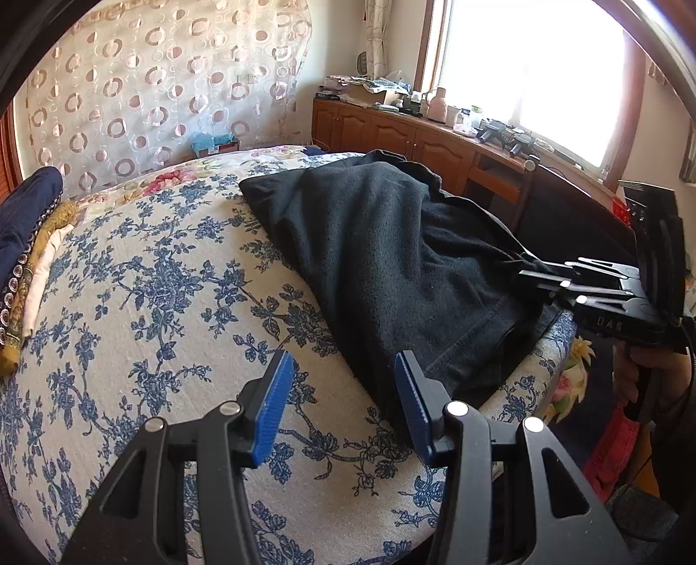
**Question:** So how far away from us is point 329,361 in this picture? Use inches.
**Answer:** 6.4

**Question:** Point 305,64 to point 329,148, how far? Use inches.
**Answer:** 30.9

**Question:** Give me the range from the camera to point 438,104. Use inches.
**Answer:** 50.3

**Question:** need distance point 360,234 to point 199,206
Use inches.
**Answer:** 8.6

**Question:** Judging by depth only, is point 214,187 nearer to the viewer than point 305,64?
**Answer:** Yes

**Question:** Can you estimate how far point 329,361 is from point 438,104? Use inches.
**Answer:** 67.4

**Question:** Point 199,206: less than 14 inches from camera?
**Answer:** Yes

